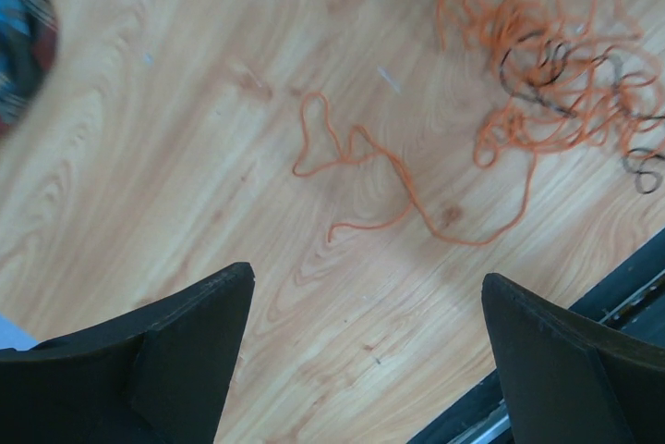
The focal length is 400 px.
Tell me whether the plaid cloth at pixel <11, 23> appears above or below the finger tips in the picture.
Above

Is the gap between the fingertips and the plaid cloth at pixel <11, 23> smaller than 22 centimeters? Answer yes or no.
No

